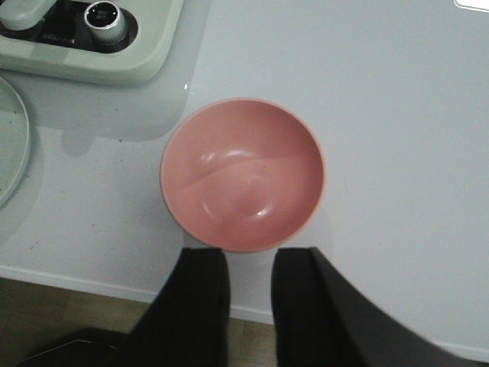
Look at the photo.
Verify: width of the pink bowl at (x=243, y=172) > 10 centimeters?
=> yep
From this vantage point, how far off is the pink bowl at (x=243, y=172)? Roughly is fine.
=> 36 centimeters
